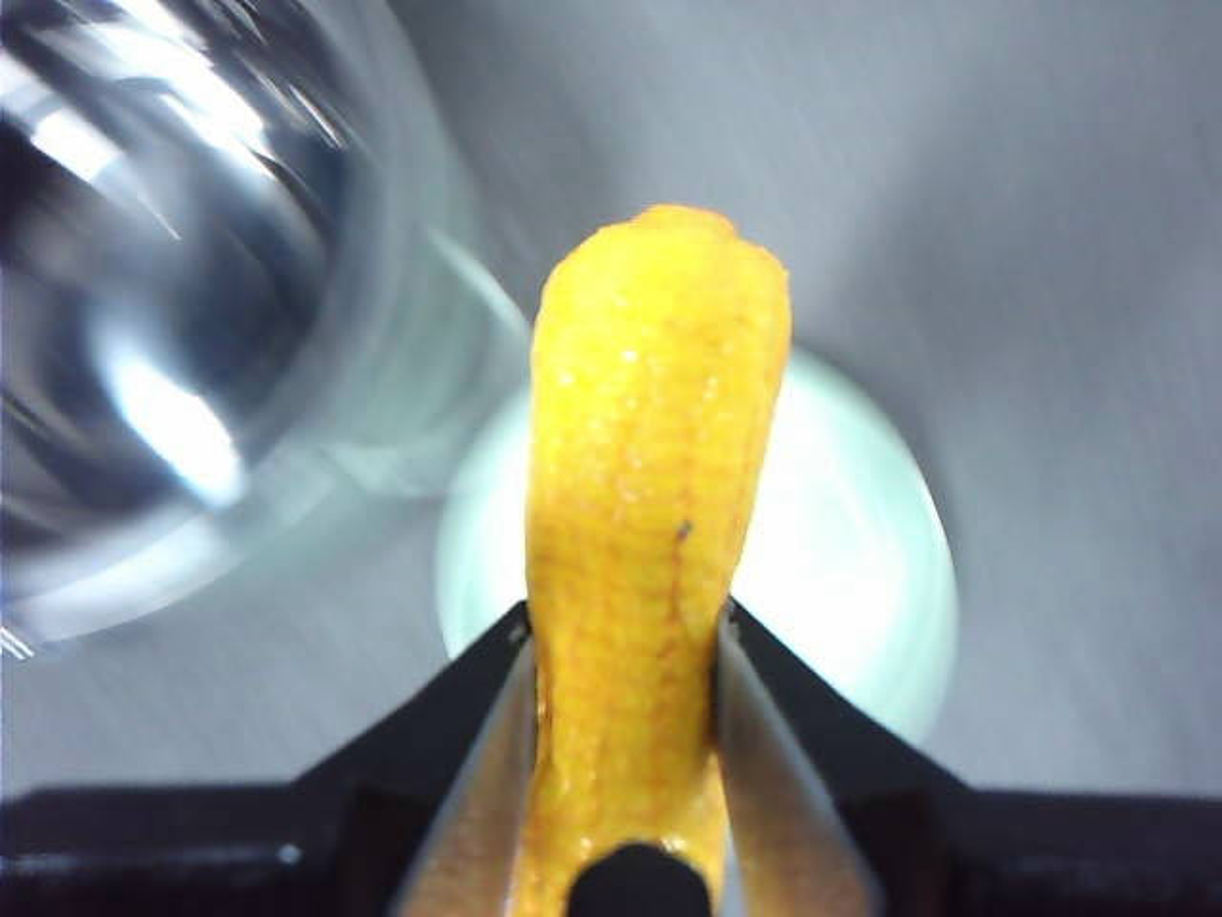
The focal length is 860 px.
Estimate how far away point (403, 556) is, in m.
0.364
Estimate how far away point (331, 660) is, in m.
0.361
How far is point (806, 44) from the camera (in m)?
0.381
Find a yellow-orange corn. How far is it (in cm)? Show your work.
Pixel: (663, 319)
Opposite edges: (527, 558), (733, 566)
Apparent size = √((733 − 527)² + (566 − 558)²) = 206 px
Actual size ≈ 2.8 cm
Distance = focal length × actual size ÷ apparent size = 860 × 2.8 ÷ 206 = 11.7 cm
